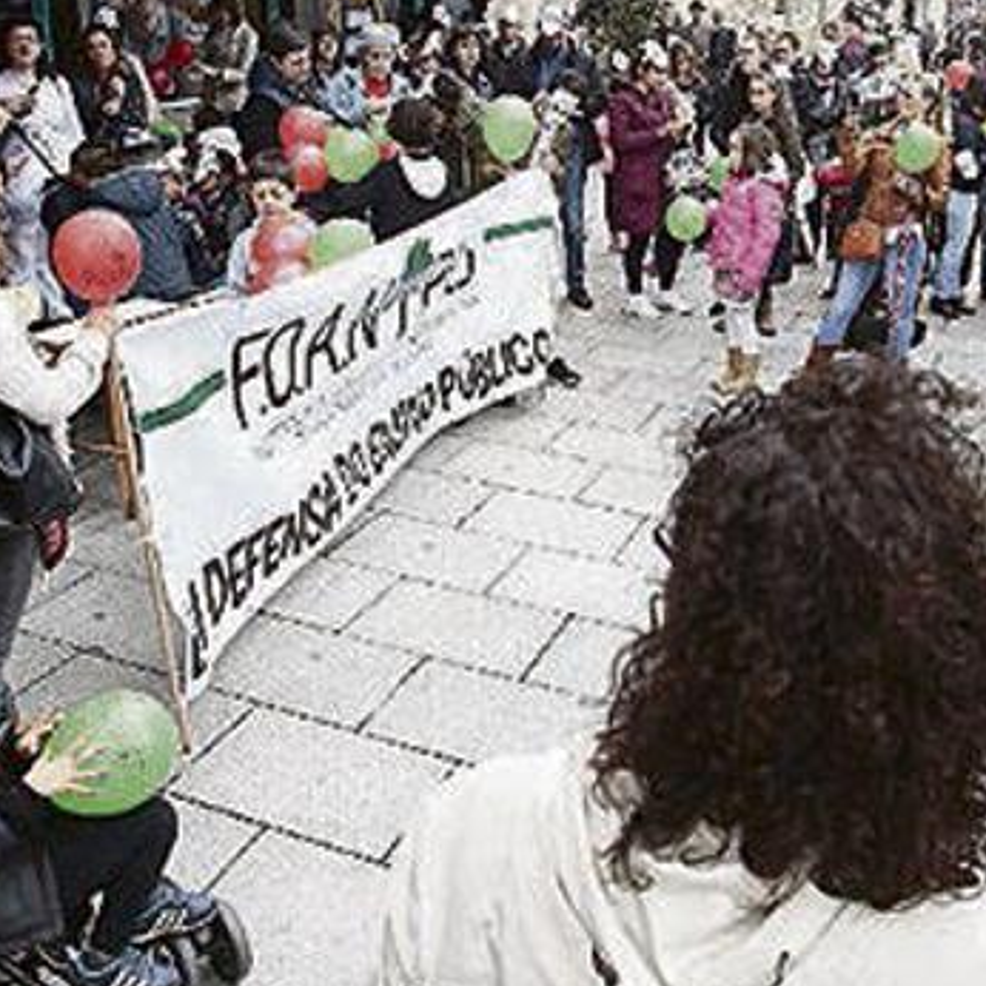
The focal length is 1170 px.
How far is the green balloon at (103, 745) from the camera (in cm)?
229.9
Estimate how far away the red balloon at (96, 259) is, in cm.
349.0
